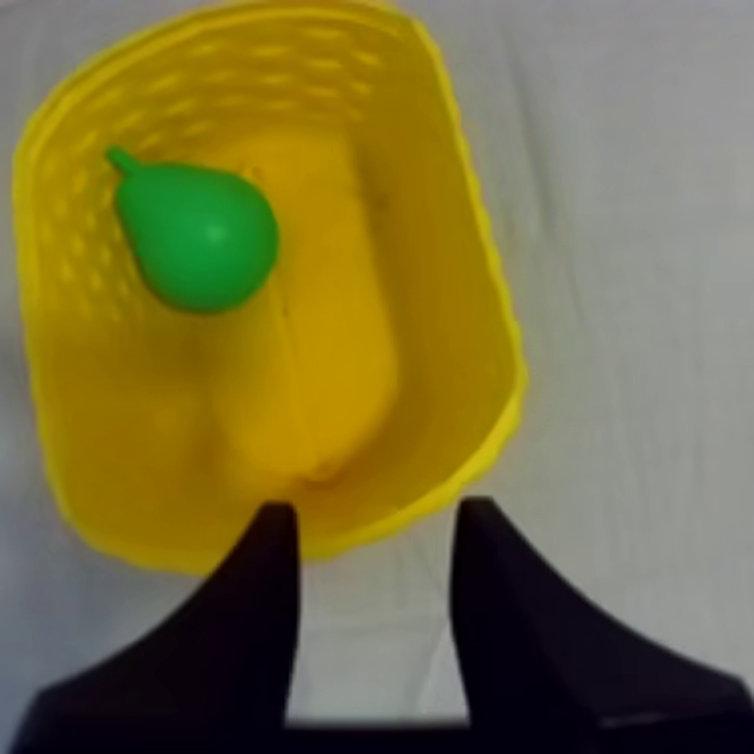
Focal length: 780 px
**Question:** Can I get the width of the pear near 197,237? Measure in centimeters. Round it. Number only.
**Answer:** 7

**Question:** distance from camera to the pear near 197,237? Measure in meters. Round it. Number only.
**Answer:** 0.34

